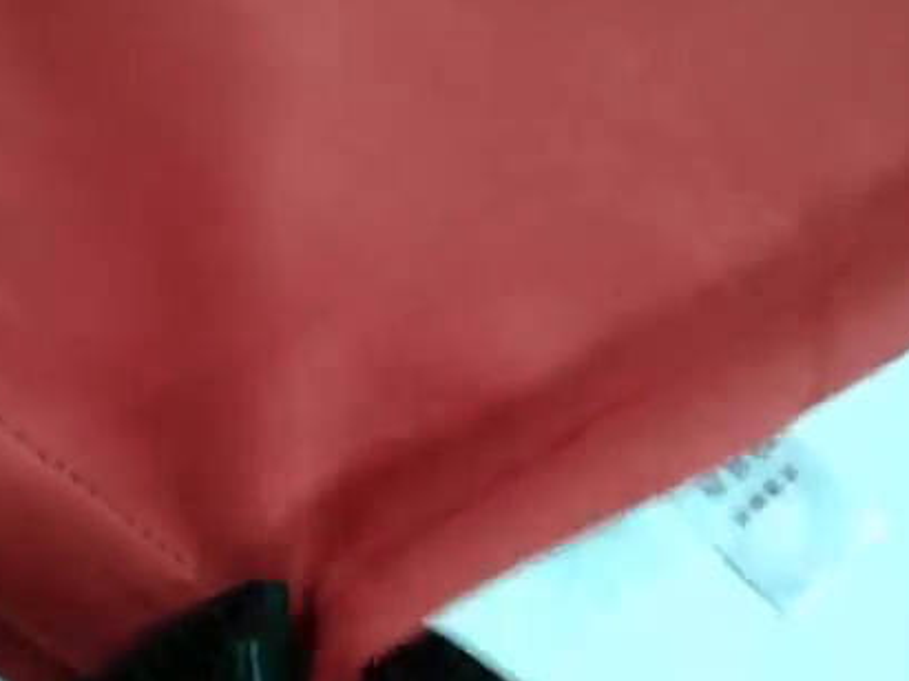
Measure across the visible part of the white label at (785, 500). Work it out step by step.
True span ≈ 1.8 cm
Edges: (724, 559), (824, 465)
Apparent span = √((824 - 724)² + (559 - 465)²) = 137 px
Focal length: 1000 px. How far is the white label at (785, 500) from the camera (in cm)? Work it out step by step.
Depth = focal length × true span / apparent span = 1000 × 1.8 / 137 = 13.1 cm
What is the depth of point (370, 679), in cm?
12.2
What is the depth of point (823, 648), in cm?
15.0
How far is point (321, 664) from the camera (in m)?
0.126
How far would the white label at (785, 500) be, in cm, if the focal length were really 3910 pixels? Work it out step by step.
Depth = focal length × true span / apparent span = 3910 × 1.8 / 137 = 51.4 cm
